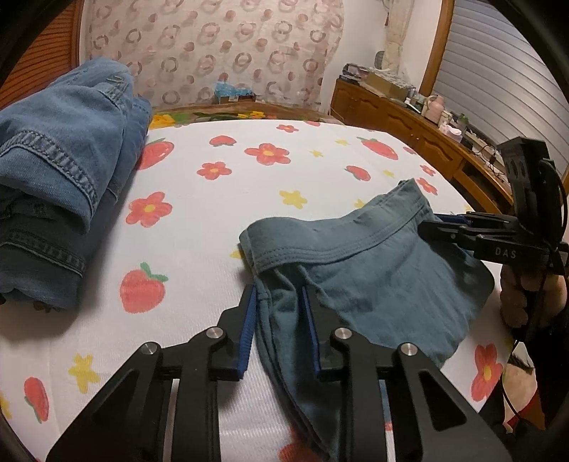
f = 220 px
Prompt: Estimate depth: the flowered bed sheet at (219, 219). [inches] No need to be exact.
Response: 7

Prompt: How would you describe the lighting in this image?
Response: The scene is evenly and brightly lit, without harsh shadows on the main surface.

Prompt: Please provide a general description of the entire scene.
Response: A greyish garment lies crumpled on a printed white cloth, with folded blue denim to its left and black gripper fingers in the foreground. At the right, a hand is beside a second black device near the garment. A patterned curtain and a wooden cabinet with assorted items on top are visible in the background.

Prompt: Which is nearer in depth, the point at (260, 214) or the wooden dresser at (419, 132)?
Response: point at (260, 214)

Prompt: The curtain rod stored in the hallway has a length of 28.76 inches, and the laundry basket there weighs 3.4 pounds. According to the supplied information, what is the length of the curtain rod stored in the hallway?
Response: 28.76 inches

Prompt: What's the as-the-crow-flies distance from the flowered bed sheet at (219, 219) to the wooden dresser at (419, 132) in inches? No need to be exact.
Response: 63

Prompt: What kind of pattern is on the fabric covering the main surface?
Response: Strawberries and flowers on white

